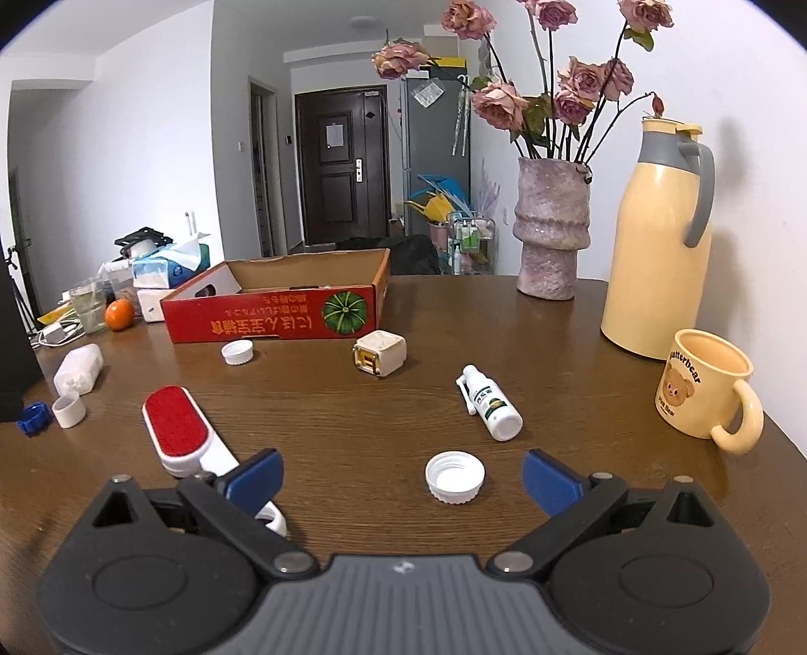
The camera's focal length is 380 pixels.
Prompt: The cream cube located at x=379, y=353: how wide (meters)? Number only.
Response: 0.057

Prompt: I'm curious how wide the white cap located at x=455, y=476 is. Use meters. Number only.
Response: 0.041

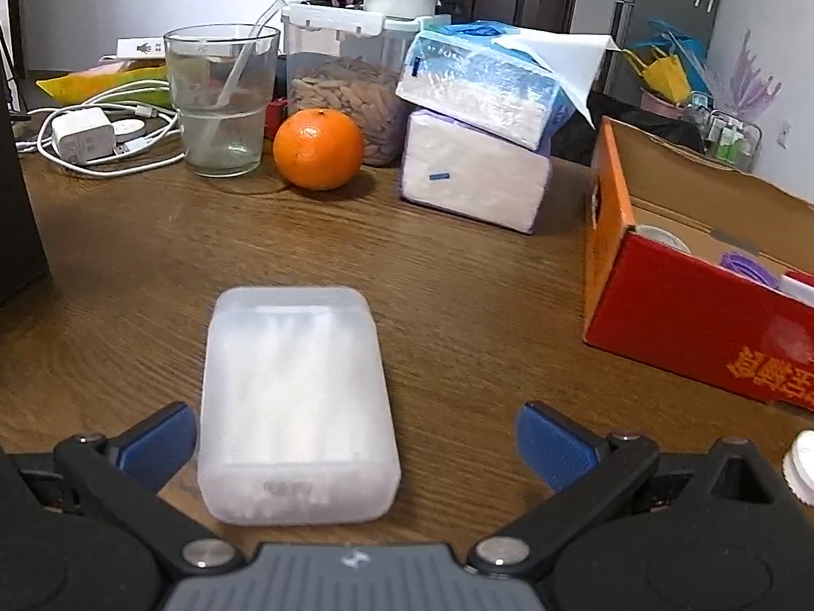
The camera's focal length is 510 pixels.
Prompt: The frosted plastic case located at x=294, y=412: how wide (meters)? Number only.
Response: 0.062

